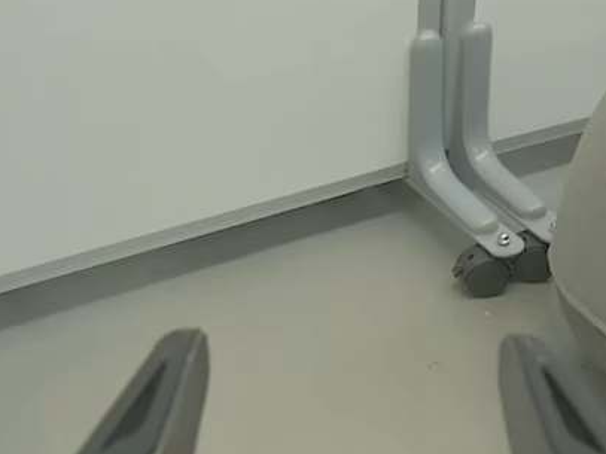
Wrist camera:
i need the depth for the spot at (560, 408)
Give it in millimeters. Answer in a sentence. Measured from the camera, the spot at (560, 408) is 87 mm away.
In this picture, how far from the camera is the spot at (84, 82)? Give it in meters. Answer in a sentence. Seen from the camera, the spot at (84, 82) lies at a depth of 0.704 m.
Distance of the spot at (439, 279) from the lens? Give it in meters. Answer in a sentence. The estimated depth of the spot at (439, 279) from the camera is 0.831 m.
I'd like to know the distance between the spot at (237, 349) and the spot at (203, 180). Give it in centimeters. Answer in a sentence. The segment joining the spot at (237, 349) and the spot at (203, 180) has a length of 18.5 cm.
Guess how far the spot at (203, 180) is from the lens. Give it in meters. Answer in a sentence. In this image, the depth of the spot at (203, 180) is roughly 0.802 m.
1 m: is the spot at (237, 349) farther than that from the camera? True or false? false
